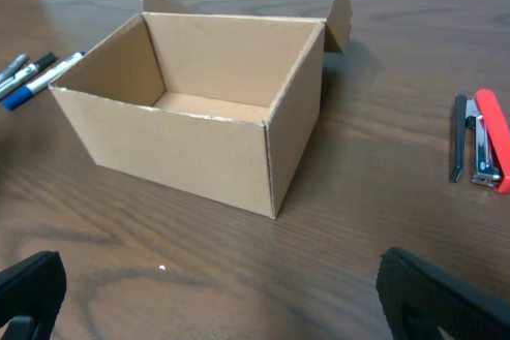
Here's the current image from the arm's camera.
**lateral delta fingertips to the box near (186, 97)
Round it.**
For the fingers to line up with the box near (186, 97), the hand should shift 0.04 metres left.

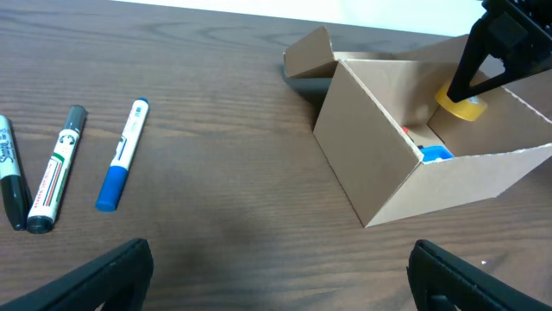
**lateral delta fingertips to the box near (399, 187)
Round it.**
For the fingers to line up with the box near (399, 187), the hand should shift 0.10 metres right.

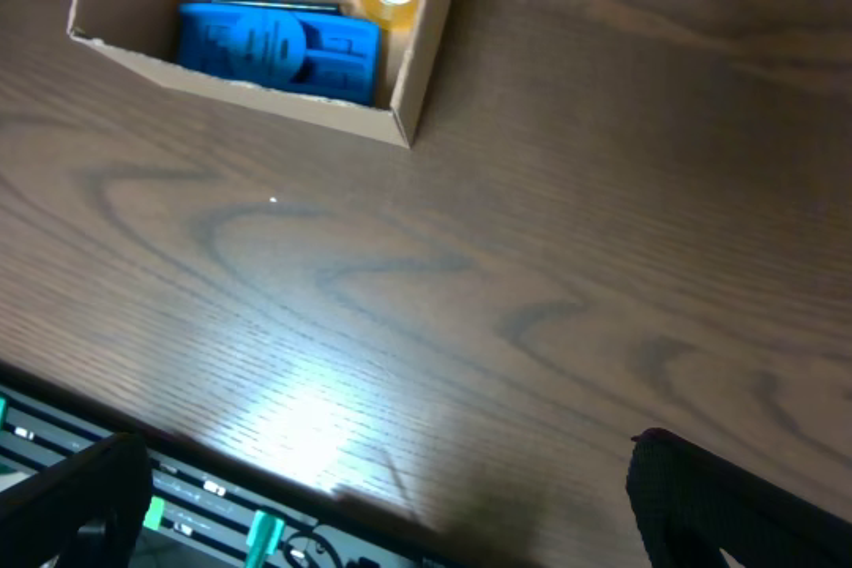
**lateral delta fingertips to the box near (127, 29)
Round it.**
For the fingers to line up with the box near (127, 29), the hand should shift 0.16 metres left.

